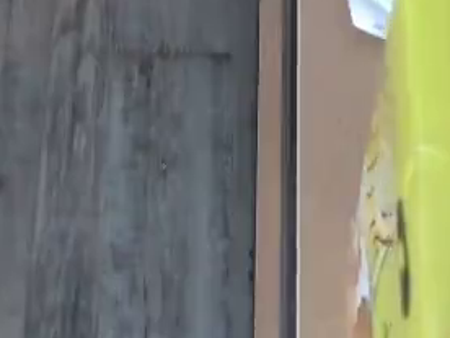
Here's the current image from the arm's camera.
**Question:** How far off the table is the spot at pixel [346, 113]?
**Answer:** About 0.0 cm

